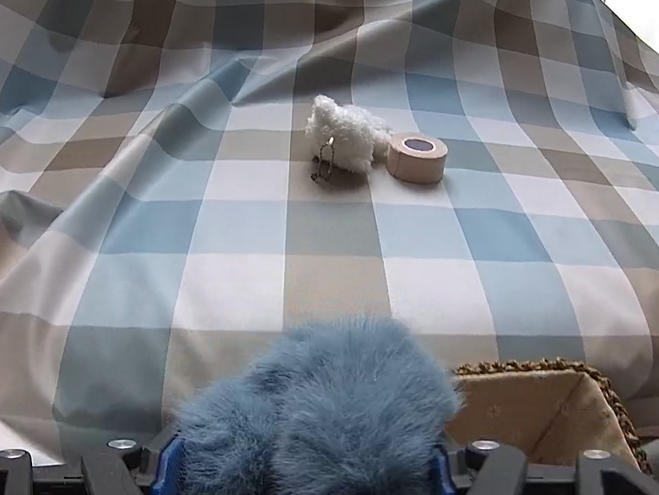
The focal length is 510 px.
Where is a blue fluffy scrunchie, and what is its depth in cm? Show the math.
Pixel: (308, 455)
Edge pixels: (184, 444), (436, 443)
Span in the image = √((436 − 184)² + (444 − 443)²) = 252 px
Actual span ≈ 5.7 cm
Depth = focal length × actual span / span in the image = 510 × 5.7 / 252 = 11.5 cm
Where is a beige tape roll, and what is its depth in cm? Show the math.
Pixel: (414, 159)
Edge pixels: (387, 152), (444, 164)
Span in the image = √((444 − 387)² + (164 − 152)²) = 58 px
Actual span ≈ 4.6 cm
Depth = focal length × actual span / span in the image = 510 × 4.6 / 58 = 40.4 cm
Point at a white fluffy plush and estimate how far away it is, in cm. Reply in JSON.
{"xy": [361, 137], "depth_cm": 37.3}
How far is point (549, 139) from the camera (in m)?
0.48
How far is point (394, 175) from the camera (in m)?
0.40
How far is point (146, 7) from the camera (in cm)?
51.5
